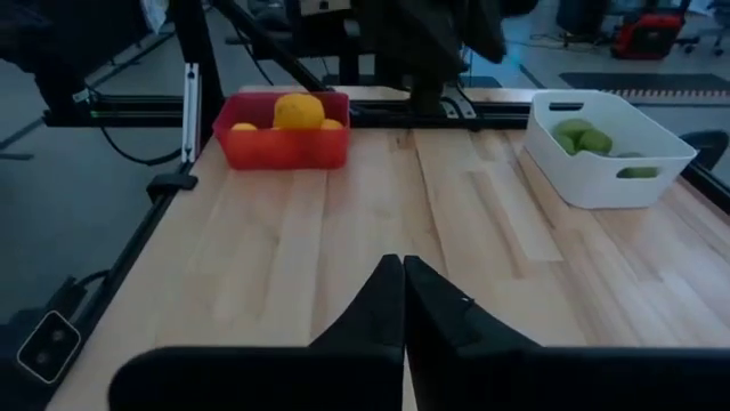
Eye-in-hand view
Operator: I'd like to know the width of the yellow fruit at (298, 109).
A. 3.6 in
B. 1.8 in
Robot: B. 1.8 in
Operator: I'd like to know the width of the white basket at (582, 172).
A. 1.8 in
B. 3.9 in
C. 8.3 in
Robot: C. 8.3 in
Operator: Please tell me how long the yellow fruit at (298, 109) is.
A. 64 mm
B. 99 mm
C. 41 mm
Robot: A. 64 mm
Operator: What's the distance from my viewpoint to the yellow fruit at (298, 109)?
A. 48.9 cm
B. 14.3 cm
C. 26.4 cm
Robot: A. 48.9 cm
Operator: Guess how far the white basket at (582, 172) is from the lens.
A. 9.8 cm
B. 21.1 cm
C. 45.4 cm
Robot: C. 45.4 cm
